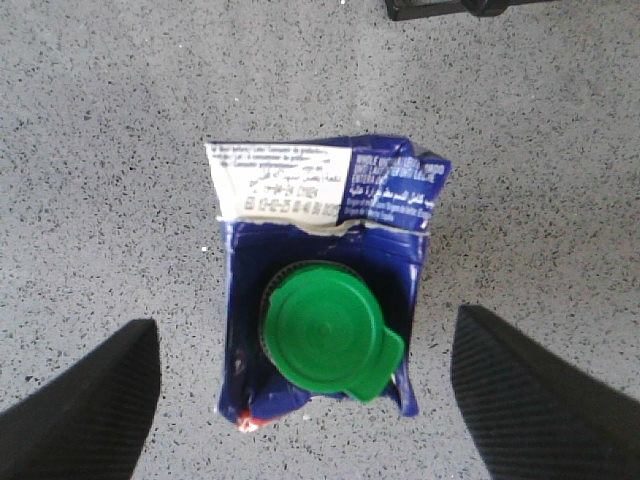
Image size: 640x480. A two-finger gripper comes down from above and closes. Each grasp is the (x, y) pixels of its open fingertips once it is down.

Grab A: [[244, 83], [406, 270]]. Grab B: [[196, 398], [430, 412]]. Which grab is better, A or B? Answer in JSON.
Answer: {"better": "B", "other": "finger_hits_object"}

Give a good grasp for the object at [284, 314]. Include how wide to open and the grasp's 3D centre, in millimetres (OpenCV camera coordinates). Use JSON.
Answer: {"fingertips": [[192, 293], [439, 280]], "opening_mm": 78, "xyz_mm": [0, 22, 155]}

